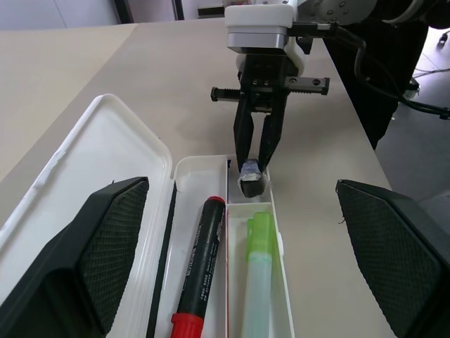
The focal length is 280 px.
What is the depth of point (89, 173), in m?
0.184
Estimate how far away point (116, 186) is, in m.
0.087
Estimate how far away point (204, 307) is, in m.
0.175
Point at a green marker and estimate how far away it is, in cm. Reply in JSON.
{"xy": [260, 225], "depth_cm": 19.9}
